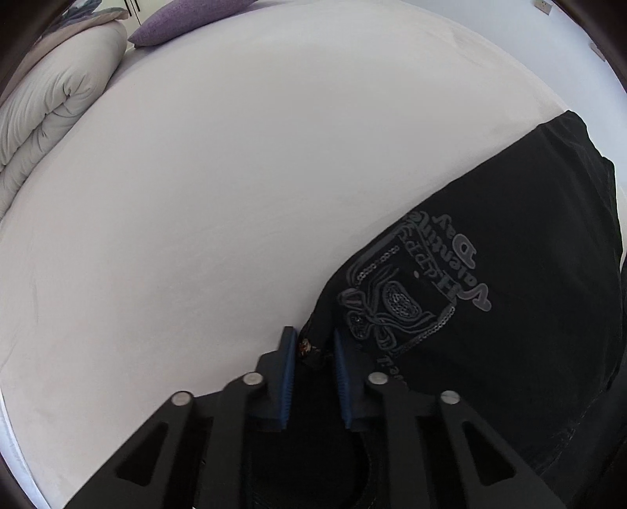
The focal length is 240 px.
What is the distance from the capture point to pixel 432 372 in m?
0.130

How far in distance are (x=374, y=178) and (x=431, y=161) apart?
59mm

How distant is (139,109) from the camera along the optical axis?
21.8 cm

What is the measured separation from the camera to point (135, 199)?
175mm

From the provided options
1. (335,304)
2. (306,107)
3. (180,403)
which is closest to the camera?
(180,403)

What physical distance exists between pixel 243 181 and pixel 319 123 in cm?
8.7

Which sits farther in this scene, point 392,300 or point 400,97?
point 400,97

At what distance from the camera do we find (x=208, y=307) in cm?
14.9

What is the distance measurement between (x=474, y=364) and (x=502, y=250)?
0.087 metres

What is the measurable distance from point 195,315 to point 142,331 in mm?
52

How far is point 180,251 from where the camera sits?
16.0 cm

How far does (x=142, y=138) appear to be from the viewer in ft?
0.652

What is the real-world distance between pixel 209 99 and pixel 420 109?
231 millimetres

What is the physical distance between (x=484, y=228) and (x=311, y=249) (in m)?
0.133

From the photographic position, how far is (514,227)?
14.6cm

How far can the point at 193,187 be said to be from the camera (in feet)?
0.567

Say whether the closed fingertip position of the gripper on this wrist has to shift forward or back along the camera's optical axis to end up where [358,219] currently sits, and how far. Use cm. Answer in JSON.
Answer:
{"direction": "forward", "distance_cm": 3.1}

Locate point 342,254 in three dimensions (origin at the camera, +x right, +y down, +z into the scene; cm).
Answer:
(1.7, -1.0, 15.6)

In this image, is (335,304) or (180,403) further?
(335,304)

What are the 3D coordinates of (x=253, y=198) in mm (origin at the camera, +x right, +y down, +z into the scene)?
(-46, -53, 168)

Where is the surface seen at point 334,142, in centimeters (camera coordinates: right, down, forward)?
(1.6, -10.6, 18.0)

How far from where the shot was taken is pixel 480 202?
157 mm

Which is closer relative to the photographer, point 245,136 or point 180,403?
point 180,403

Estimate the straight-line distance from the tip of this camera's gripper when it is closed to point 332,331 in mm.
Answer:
12

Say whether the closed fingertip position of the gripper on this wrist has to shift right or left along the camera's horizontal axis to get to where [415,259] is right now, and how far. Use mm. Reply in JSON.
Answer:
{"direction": "right", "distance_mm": 65}

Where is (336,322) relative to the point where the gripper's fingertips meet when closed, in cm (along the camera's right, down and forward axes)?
(1.2, -0.4, 0.9)

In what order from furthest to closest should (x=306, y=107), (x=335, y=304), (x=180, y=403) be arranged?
(x=306, y=107) > (x=335, y=304) > (x=180, y=403)
